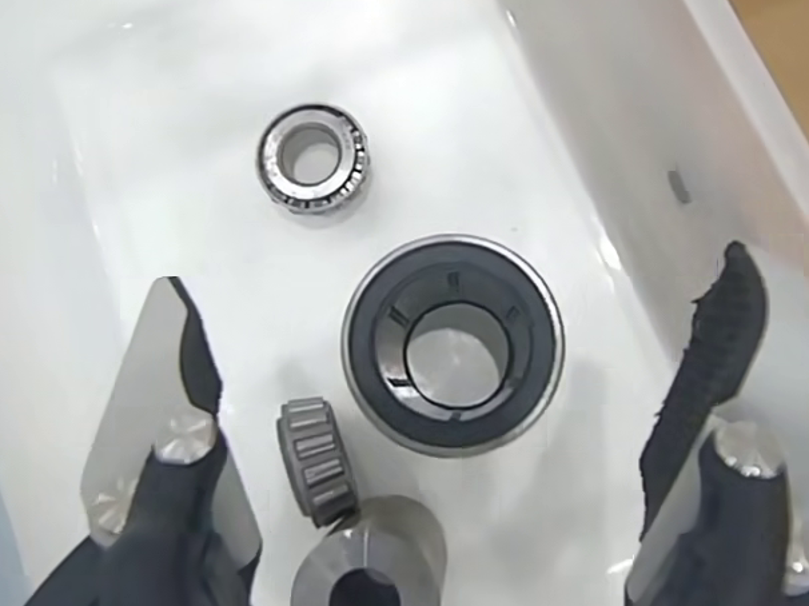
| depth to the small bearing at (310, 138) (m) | 0.217 |
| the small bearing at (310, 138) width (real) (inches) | 1.5 |
